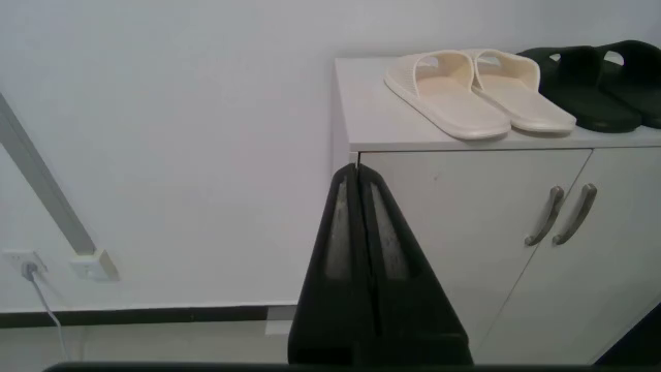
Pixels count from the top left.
What distance is point (324, 185) from the camera at? Reply in plain English.
60.1 centimeters or so.
How far off is point (515, 99) from whoever took this picture? Reply in plain English.
The depth is 32.2 centimeters.
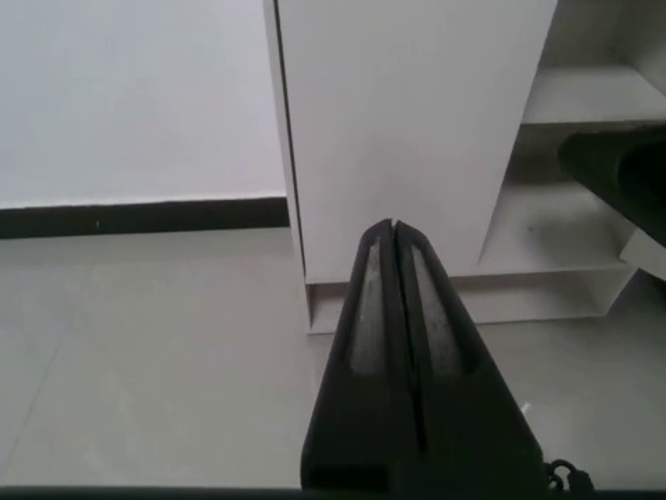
What distance is point (243, 40) from the camera at? Reply in plain English.
56.2 centimeters or so.
How far off is point (484, 206) from whoever took this picture? Reply in plain English.
The depth is 48.2 centimeters.
